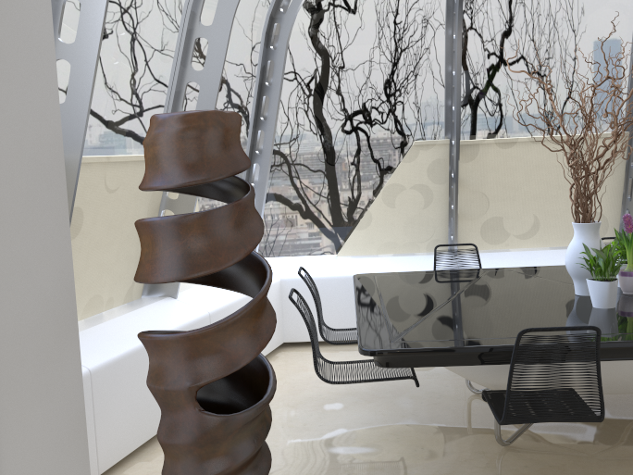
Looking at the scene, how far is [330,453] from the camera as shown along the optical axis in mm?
4592

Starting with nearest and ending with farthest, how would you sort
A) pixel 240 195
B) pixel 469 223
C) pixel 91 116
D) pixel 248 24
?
pixel 240 195
pixel 91 116
pixel 248 24
pixel 469 223

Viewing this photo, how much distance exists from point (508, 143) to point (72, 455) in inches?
220

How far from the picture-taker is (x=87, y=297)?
500 centimetres

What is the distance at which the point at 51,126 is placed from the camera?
2248 millimetres

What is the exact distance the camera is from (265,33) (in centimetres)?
681

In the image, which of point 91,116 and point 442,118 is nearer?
point 91,116

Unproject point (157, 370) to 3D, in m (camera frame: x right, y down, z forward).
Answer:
(-0.54, 0.45, 2.77)

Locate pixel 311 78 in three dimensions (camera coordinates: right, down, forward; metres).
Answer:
(-0.05, -1.36, 7.06)

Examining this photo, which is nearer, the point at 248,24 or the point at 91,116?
the point at 91,116

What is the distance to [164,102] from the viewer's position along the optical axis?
214 inches

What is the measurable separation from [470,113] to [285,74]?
1629 mm

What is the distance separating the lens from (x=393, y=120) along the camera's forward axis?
7.18 meters

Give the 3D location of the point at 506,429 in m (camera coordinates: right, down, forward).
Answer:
(1.13, 1.13, 4.87)

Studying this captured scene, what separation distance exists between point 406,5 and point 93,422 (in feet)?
14.1

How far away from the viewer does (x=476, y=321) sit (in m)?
4.30

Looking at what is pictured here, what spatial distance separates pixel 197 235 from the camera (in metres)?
2.67

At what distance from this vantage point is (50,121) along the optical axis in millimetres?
2243

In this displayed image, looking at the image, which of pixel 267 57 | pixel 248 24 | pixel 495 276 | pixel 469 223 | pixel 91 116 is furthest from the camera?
pixel 469 223

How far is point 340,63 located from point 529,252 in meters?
2.35

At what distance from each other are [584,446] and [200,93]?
128 inches

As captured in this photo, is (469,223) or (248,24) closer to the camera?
(248,24)

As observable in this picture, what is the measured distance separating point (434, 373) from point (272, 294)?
1560mm
